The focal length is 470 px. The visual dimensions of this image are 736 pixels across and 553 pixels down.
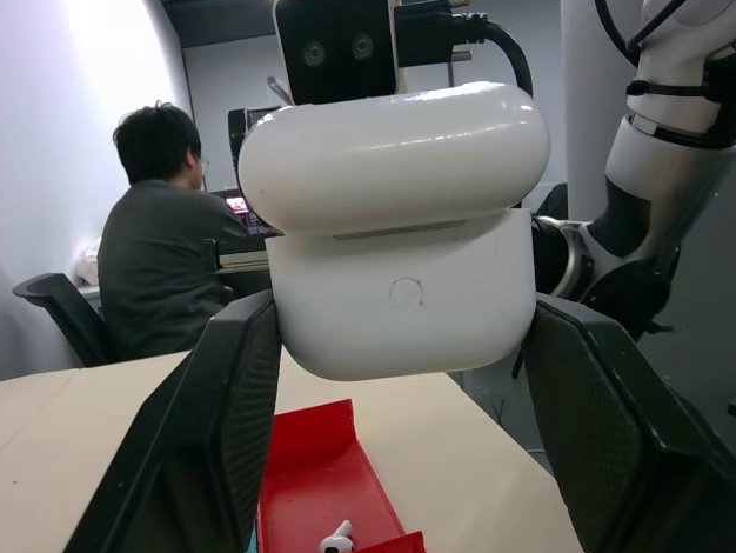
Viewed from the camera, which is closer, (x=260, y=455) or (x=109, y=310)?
(x=260, y=455)

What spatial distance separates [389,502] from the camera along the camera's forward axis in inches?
12.63

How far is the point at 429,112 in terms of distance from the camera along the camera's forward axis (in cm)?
7.5

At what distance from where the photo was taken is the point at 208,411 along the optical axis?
0.202 ft

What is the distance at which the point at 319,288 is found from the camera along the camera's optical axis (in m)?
0.09

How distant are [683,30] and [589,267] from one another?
15.5 centimetres

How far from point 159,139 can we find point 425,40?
98.7cm

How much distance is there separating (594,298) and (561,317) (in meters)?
0.29

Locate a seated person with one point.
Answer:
[160,267]

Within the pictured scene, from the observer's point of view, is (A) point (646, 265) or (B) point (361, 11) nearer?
(B) point (361, 11)

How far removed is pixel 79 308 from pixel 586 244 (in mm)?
937

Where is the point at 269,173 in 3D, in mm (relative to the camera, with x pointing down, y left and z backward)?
(-16, 16, -75)

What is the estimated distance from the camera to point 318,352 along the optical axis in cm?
8.9

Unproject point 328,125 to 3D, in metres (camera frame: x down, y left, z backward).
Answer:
(-0.024, 0.006, -0.075)

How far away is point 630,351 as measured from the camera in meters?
0.07

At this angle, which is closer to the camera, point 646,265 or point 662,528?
point 662,528

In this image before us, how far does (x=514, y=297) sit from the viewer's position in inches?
3.41

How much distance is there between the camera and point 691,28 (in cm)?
24.4
